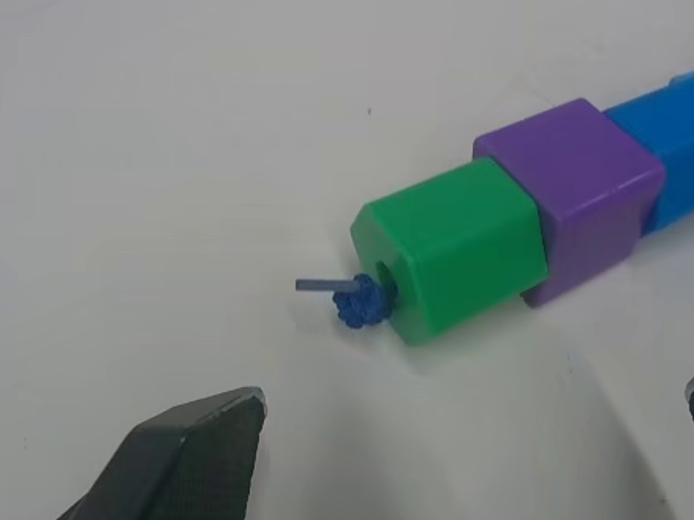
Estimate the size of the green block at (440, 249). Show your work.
Actual size ≈ 3.5 cm
Edge pixels: (381, 281), (534, 201)
Apparent size = √((534 - 381)² + (281 - 201)²) = 173 px
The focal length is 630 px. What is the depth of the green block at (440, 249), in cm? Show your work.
Depth = focal length · actual size / apparent size = 630 · 3.5 / 173 = 12.7 cm
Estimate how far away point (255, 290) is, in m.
0.145
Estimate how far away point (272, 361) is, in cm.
13.6
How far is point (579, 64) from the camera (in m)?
0.189
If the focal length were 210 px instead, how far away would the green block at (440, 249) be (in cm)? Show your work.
Depth = focal length · actual size / apparent size = 210 · 3.5 / 173 = 4.2 cm
